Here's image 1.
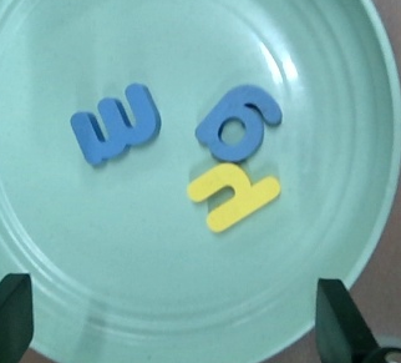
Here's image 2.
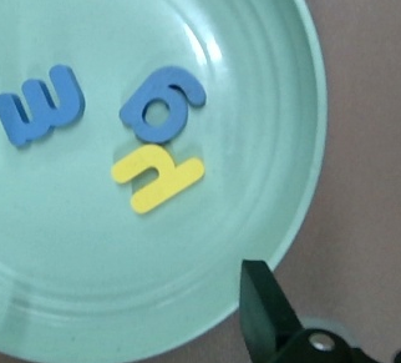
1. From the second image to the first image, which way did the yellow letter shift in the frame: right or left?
right
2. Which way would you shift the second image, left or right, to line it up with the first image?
right
